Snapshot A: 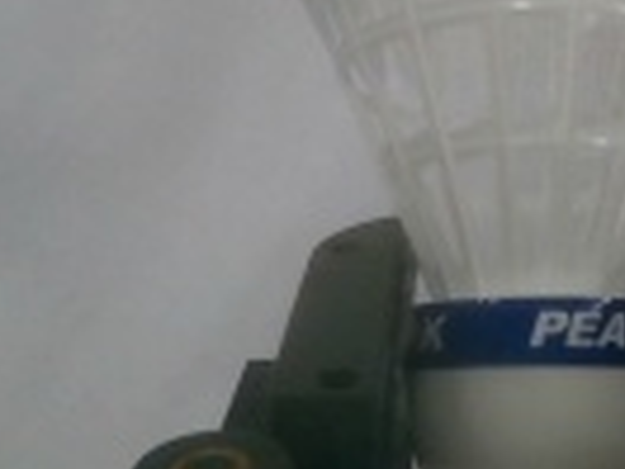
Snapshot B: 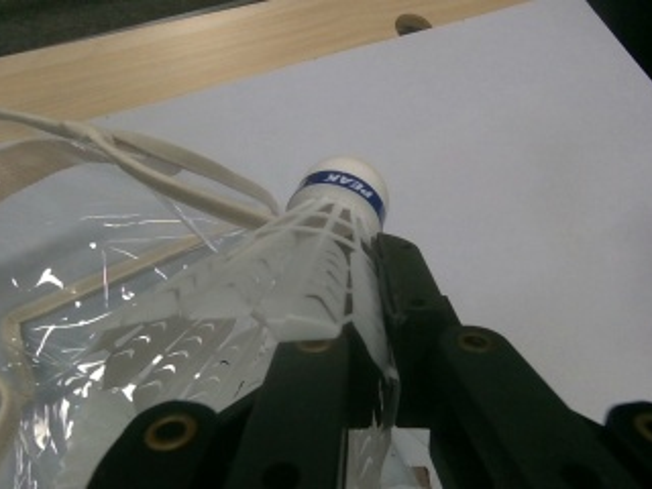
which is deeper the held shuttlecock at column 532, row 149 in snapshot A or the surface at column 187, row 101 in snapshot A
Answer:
the surface at column 187, row 101 in snapshot A
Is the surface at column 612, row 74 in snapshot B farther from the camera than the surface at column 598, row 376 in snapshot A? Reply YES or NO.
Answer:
YES
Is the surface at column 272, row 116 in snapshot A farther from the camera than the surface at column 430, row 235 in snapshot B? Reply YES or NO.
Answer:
NO
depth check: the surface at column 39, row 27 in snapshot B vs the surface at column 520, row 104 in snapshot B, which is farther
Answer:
the surface at column 39, row 27 in snapshot B
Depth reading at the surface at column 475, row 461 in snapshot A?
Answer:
approximately 0.088 metres
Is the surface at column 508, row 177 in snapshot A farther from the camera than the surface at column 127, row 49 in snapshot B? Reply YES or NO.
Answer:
NO
